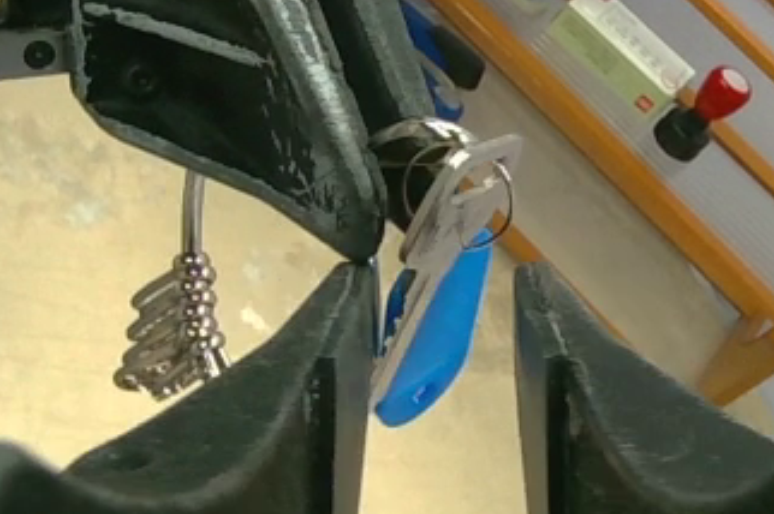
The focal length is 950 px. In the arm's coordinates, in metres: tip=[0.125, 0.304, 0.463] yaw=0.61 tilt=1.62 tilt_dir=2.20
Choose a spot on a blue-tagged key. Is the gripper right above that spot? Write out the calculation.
Blue-tagged key: at (436, 311)
Spot straight below the gripper: (443, 278)
Error right in the picture ≈ 0.000 m
Error up in the picture ≈ -0.003 m
Picture right, in the arm's axes = (cos(yaw), sin(yaw)) = (cos(0.61), sin(0.61)) = (0.820, 0.573)
Picture up, in the arm's axes = (-sin(yaw), cos(yaw)) = (-0.573, 0.820)
Move = error right * picture right + error up * picture up = 0.000 * (0.820, 0.573) + (-0.003) * (-0.573, 0.820) = (0.002, -0.002) m
New position = tip + move = (0.125, 0.304) + (0.002, -0.002) = (0.127, 0.302) m
Length of the move = sqrt(0.002^2 + (-0.002)^2) = 0.003 m
Lined up (within 0.02 m)? 0.003 < 0.02, so yes
